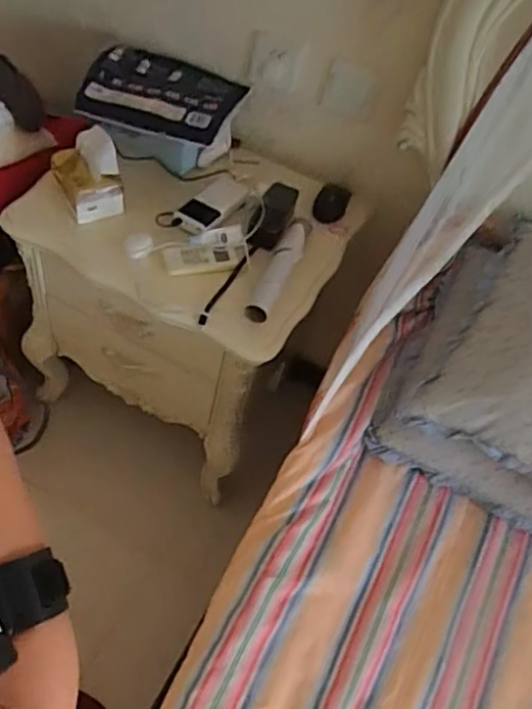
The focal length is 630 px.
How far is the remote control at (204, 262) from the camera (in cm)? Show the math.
Edges: (162, 261), (245, 256)
Actual size parallel to the image plane ≈ 14.5 cm
Apparent size = √((245 - 162)² + (261 - 256)²) = 83 px
Distance from the camera = focal length · actual size / apparent size = 630 · 14.5 / 83 = 110.1 cm
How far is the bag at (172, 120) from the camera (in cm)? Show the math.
Edges: (81, 83), (231, 138)
Actual size parallel to the image plane ≈ 30.6 cm
Apparent size = √((231 - 81)² + (138 - 83)²) = 160 px
Distance from the camera = focal length · actual size / apparent size = 630 · 30.6 / 160 = 120.5 cm
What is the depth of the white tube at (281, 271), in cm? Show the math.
Edges: (306, 220), (249, 321)
Actual size parallel to the image plane ≈ 20.1 cm
Apparent size = √((306 - 249)² + (321 - 220)²) = 116 px
Distance from the camera = focal length · actual size / apparent size = 630 · 20.1 / 116 = 109.2 cm
